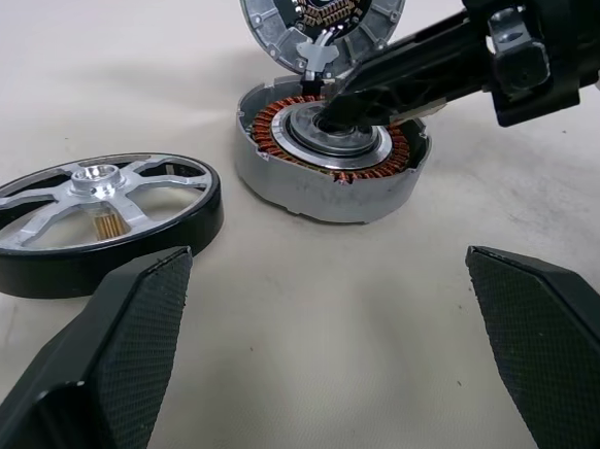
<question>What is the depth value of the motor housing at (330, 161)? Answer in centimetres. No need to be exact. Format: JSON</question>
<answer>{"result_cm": 18}</answer>
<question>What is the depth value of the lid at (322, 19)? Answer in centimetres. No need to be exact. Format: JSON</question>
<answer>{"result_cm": 21}</answer>
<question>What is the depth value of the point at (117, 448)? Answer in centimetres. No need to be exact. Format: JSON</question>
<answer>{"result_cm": 6}</answer>
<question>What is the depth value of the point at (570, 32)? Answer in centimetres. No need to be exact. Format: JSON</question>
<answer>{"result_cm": 12}</answer>
